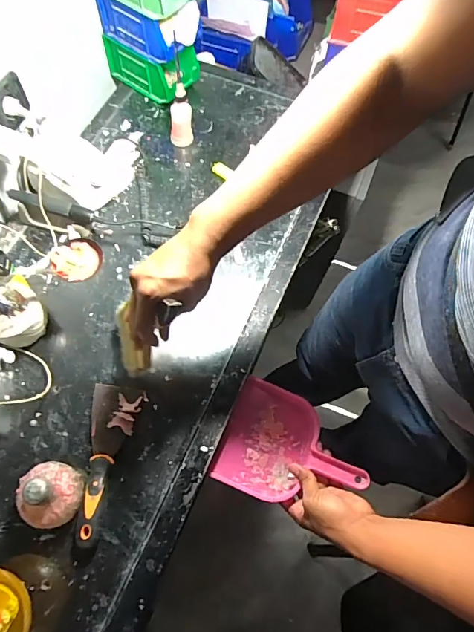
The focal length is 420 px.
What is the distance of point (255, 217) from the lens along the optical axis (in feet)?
1.43

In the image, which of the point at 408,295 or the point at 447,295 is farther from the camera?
the point at 408,295

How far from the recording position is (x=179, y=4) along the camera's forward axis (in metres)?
0.68

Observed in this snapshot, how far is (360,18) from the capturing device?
2.475 ft

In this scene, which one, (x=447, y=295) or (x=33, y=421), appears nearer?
(x=447, y=295)

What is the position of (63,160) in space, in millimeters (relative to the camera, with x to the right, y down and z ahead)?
(-295, -263, 681)

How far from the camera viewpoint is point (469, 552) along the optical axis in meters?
0.40

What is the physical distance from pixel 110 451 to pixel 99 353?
146mm

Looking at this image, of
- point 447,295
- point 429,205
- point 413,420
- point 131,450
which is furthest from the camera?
point 429,205

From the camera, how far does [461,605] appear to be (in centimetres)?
38.0

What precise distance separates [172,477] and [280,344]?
2.587 feet

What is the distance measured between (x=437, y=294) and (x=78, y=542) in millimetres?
484

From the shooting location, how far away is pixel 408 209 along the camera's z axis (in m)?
1.64

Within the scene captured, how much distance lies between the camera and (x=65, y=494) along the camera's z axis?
0.49 meters

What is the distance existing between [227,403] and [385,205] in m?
1.31

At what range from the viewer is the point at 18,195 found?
2.148ft

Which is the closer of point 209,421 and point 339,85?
point 339,85

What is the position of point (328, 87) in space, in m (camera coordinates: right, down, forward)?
(0.085, -0.219, 0.406)

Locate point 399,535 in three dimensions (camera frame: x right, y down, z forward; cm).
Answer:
(17.4, 23.9, 46.8)

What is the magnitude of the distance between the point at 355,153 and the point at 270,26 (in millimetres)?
832

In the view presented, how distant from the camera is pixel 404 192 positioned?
162.5 cm

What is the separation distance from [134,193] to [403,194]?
1228 millimetres

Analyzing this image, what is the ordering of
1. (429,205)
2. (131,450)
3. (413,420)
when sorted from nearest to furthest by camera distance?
(413,420)
(131,450)
(429,205)
